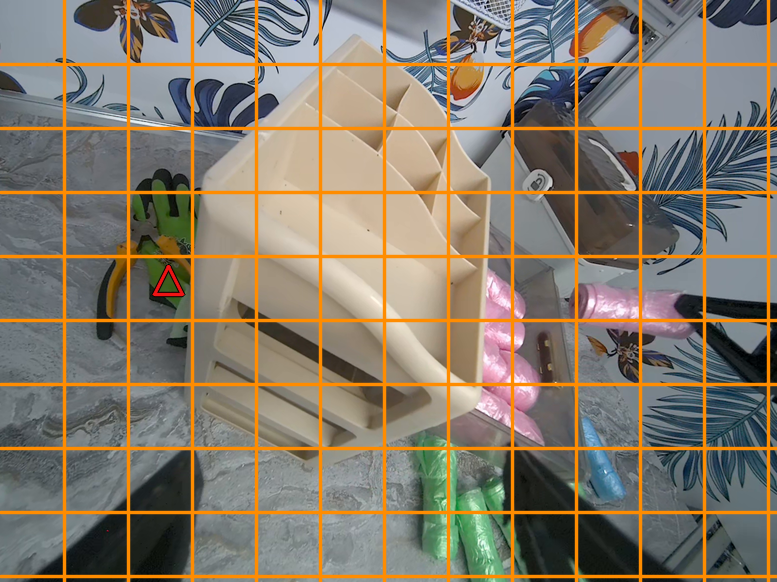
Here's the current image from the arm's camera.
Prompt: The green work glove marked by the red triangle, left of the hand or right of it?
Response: Left.

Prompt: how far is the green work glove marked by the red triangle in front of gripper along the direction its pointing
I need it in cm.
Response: 26.9 cm.

